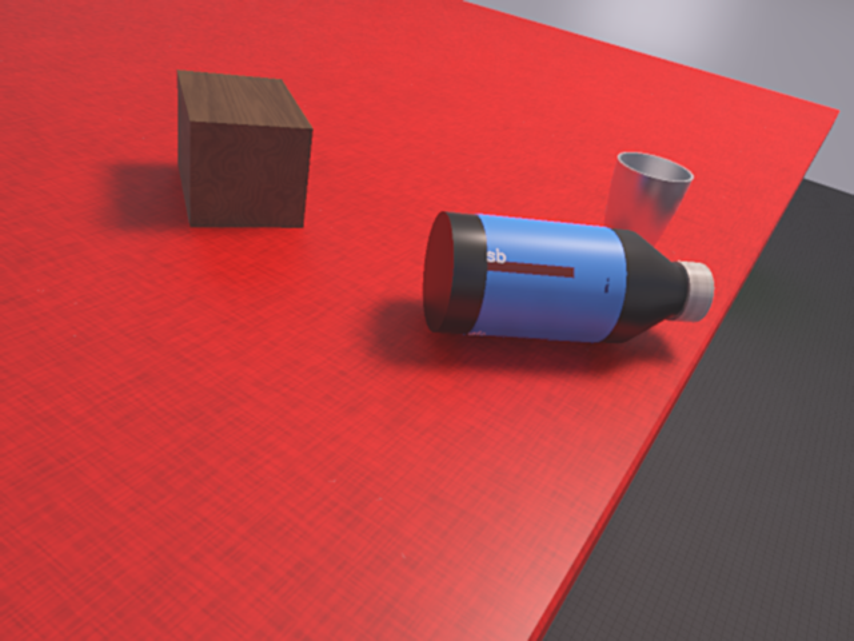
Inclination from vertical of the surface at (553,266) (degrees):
42°
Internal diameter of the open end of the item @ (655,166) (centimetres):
4 cm
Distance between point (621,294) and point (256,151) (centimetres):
20 cm
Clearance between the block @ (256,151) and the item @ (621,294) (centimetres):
8 cm
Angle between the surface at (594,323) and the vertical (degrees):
11°
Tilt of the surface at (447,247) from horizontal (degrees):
89°
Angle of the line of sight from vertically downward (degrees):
58°
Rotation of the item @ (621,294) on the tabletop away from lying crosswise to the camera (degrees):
10°
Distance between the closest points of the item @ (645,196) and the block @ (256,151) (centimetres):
18 cm
